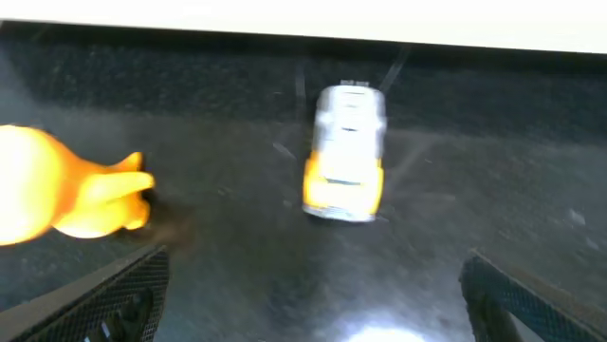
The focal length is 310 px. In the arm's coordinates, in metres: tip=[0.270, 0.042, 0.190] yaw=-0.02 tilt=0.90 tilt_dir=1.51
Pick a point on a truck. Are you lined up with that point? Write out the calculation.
Truck: at (346, 153)
Spot straight below the gripper: (296, 301)
Error right in the image ≈ 0.034 m
Error up in the image ≈ 0.104 m
Image right, in the arm's axes = (cos(yaw), sin(yaw)) = (cos(-0.02), sin(-0.02)) = (1.000, -0.020)
Image up, in the arm's axes = (-sin(yaw), cos(yaw)) = (0.020, 1.000)
Move = error right × image right + error up × image up = 0.034 × (1.000, -0.020) + 0.104 × (0.020, 1.000) = (0.036, 0.103) m
Goal = tip + move = (0.270, 0.042) + (0.036, 0.103) = (0.306, 0.145) m
Distance to move = √(0.036² + 0.103²) = 0.109 m
Lined up (within 0.02 m)? 0.109 ≥ 0.02, so no
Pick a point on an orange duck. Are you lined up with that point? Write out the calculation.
Orange duck: at (57, 194)
Spot straight below the gripper: (296, 301)
Error right in the image ≈ -0.155 m
Error up in the image ≈ 0.054 m
Image right, in the arm's axes = (cos(yaw), sin(yaw)) = (cos(-0.02), sin(-0.02)) = (1.000, -0.020)
Image up, in the arm's axes = (-sin(yaw), cos(yaw)) = (0.020, 1.000)
Move = error right × image right + error up × image up = -0.155 × (1.000, -0.020) + 0.054 × (0.020, 1.000) = (-0.154, 0.057) m
Goal = tip + move = (0.270, 0.042) + (-0.154, 0.057) = (0.116, 0.099) m
Distance to move = √((-0.154)² + 0.057²) = 0.164 m
Lined up (within 0.02 m)? 0.164 ≥ 0.02, so no
